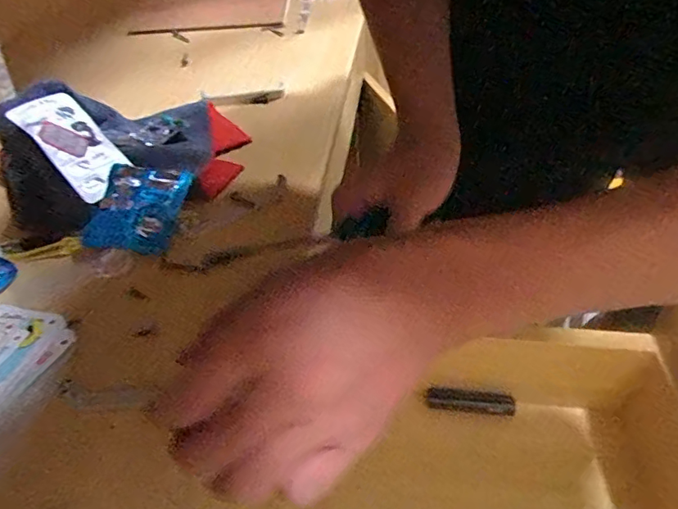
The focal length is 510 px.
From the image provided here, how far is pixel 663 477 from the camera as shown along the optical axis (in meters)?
0.380

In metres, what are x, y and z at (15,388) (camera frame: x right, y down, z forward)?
(-0.191, 0.079, 0.294)

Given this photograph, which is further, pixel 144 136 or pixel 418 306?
pixel 144 136

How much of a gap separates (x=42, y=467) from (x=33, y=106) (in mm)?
292

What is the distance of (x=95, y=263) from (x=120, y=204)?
5.9 centimetres

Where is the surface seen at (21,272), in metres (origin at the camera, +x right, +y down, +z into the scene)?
(-0.241, 0.014, 0.378)

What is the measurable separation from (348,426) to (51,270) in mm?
294

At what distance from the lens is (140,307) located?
1.146 feet

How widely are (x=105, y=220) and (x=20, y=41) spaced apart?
60.9 cm

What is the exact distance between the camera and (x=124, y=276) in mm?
370

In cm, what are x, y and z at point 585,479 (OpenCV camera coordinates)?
(19.0, 17.3, 39.7)

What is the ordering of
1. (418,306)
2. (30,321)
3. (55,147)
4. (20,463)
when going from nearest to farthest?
(418,306) → (20,463) → (30,321) → (55,147)

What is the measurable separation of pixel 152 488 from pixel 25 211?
0.987 feet

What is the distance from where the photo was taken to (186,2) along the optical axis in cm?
94.6

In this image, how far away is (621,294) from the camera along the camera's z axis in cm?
21.0

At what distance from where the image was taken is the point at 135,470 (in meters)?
0.267

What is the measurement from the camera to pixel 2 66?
0.544 m

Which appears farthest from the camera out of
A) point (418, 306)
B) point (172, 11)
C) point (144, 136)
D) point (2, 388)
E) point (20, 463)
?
point (172, 11)

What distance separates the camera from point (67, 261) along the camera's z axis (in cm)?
38.6

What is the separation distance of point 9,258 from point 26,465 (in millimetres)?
183

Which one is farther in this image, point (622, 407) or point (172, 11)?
point (172, 11)

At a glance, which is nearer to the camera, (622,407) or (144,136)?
(622,407)

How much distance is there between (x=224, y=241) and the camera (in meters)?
0.417
